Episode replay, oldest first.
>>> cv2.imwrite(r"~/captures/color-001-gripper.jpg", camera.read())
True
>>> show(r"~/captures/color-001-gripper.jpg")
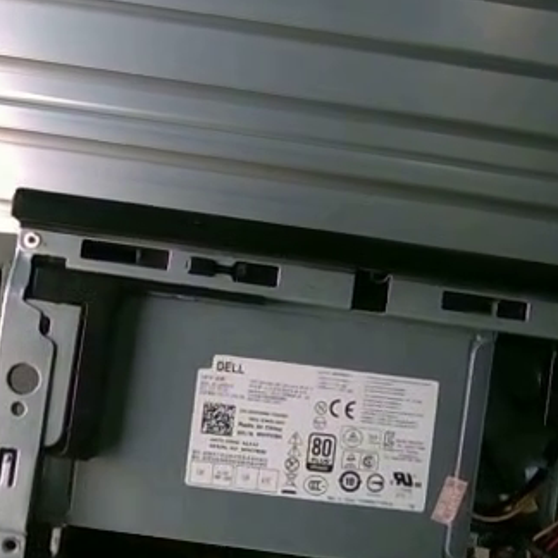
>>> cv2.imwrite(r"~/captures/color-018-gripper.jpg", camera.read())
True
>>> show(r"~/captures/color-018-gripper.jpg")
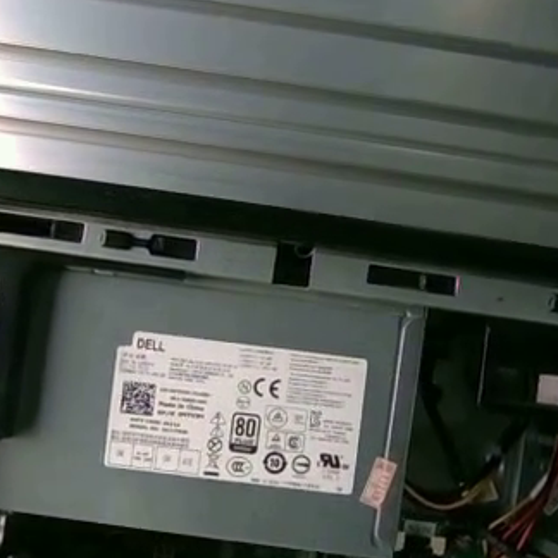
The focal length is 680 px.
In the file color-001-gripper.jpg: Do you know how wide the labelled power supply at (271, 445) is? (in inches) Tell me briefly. Probably around 3.1 inches.
